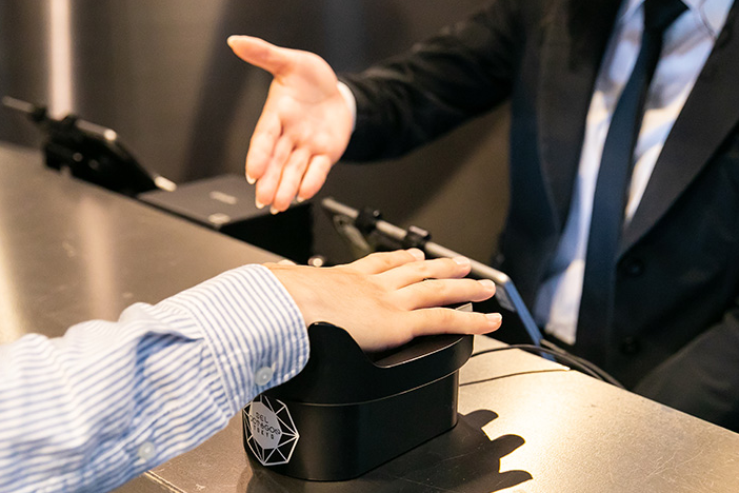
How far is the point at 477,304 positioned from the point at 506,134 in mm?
1309

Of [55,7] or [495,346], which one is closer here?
[495,346]

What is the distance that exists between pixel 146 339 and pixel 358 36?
185 cm

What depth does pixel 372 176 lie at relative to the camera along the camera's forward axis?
2.43m

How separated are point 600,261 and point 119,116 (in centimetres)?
134

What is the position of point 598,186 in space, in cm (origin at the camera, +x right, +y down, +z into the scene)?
(41, -11, 144)

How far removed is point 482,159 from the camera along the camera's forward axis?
2302mm

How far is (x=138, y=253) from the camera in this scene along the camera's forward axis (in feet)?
3.91

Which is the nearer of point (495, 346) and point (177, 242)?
point (495, 346)

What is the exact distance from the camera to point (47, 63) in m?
2.01

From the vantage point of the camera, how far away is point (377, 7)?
2.30m

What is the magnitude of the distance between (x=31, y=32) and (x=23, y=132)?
0.82ft

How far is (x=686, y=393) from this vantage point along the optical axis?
4.35 ft

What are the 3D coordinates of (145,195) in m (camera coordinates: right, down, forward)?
(-0.42, -0.10, 1.57)

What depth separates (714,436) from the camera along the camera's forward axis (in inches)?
30.9

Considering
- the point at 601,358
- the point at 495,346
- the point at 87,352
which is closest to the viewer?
the point at 87,352

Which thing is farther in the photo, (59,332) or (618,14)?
(618,14)

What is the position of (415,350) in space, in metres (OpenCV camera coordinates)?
(0.04, 0.09, 0.72)

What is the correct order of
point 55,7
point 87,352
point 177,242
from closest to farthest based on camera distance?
point 87,352 → point 177,242 → point 55,7

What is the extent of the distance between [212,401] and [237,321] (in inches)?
2.5

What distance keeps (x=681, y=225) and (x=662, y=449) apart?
72 cm

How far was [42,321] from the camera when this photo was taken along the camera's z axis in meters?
0.99

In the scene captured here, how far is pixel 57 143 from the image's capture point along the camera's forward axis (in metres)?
1.60
